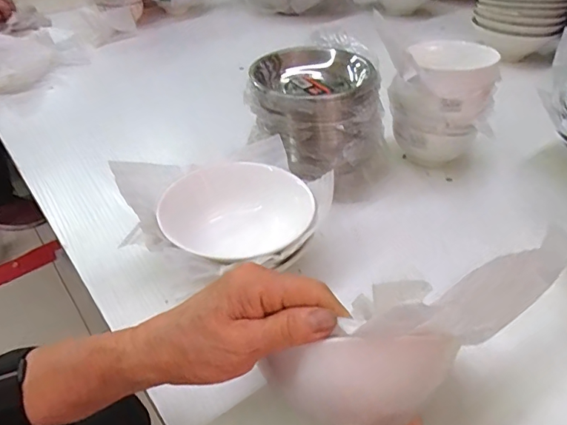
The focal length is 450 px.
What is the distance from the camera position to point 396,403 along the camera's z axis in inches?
10.98

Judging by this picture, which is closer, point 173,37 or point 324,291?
point 324,291

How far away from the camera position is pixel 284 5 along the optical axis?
120.6 centimetres

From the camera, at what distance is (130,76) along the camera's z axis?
1.075 metres

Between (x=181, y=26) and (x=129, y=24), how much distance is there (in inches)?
6.45

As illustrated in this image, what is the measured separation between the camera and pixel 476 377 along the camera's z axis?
1.242 ft

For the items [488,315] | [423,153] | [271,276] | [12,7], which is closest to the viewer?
[271,276]

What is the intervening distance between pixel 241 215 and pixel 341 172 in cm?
15.0

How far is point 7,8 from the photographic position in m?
1.020

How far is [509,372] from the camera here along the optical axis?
385 millimetres

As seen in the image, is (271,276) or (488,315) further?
(488,315)

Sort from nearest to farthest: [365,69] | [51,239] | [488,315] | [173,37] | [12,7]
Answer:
[488,315] < [365,69] < [12,7] < [173,37] < [51,239]

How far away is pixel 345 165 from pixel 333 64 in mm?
138

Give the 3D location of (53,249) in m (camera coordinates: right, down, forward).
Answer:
(-0.645, 0.105, 1.250)

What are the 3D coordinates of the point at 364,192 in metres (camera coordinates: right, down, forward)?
(0.106, -0.026, 0.591)

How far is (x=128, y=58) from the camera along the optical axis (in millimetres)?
1071

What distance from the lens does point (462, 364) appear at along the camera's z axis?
0.384 metres

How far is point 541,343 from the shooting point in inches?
16.08

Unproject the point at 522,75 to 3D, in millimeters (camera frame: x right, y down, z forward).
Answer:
(523, -299, 992)

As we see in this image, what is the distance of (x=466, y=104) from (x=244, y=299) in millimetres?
433

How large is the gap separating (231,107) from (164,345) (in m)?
1.116

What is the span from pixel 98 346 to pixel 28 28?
1068mm

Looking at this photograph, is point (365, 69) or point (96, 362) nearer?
point (96, 362)
